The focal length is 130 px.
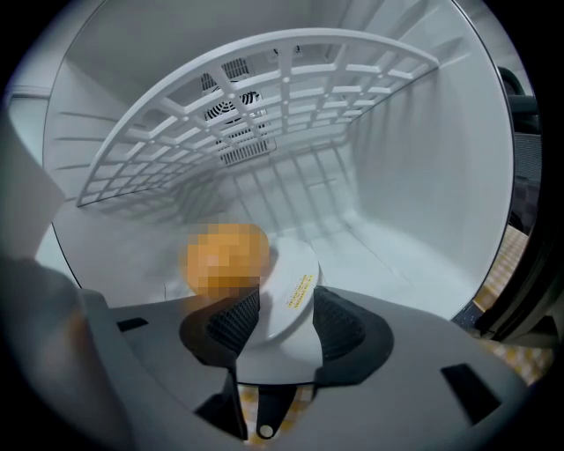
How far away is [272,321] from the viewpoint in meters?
0.090

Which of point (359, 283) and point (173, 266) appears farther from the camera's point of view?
point (173, 266)

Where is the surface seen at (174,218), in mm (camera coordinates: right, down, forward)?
(-220, -7, 224)

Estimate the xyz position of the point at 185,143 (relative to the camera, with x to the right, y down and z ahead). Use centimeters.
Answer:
(-9.7, -7.8, 10.2)

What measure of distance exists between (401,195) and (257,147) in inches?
8.52

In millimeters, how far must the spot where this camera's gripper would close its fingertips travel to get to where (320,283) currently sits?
49

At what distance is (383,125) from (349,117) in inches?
2.39

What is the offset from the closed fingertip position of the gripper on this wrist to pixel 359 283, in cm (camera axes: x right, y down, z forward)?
(7.9, 0.5, 0.3)

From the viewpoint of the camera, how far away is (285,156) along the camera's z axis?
0.679ft

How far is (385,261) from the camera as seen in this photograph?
11.9 centimetres

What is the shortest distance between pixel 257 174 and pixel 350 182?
0.532ft

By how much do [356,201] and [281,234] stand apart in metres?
0.150

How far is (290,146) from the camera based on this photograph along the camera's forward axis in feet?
0.661

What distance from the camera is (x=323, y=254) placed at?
0.169m

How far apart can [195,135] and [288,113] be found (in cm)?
8.9

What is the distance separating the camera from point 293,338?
8.0 cm

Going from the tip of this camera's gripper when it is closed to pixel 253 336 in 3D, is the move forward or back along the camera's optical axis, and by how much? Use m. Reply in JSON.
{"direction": "back", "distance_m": 0.025}

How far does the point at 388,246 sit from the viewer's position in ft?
0.443

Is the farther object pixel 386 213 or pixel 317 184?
pixel 317 184

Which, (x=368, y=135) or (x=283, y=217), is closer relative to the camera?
(x=368, y=135)

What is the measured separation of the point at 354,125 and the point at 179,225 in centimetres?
36.1

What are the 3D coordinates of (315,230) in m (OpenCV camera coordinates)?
(0.056, 0.014, 0.227)

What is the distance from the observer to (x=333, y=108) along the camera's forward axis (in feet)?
0.361

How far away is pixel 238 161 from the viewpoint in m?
0.210

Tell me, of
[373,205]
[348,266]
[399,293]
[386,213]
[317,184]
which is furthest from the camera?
[317,184]

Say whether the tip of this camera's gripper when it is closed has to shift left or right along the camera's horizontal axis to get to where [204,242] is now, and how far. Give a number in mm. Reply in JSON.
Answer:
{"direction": "left", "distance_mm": 60}

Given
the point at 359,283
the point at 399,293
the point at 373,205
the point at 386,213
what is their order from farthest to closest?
the point at 373,205
the point at 386,213
the point at 359,283
the point at 399,293
